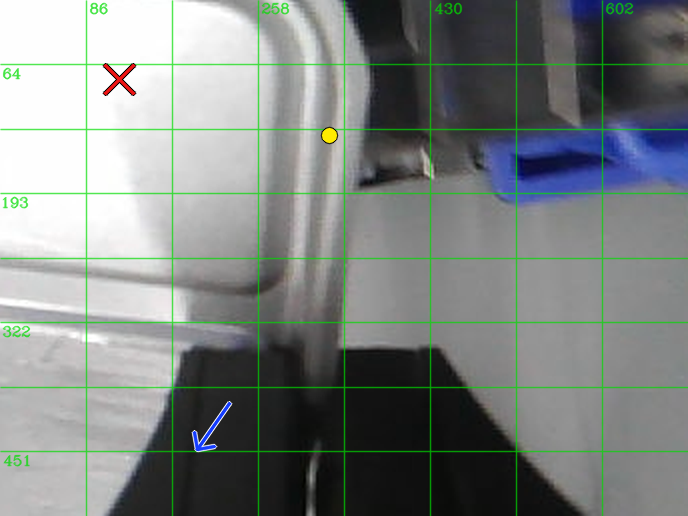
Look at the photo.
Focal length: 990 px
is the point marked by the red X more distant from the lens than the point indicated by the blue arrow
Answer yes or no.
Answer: yes
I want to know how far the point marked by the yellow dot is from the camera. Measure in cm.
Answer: 12.3 cm
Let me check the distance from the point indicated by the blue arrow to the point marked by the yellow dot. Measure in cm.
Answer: 4.7 cm
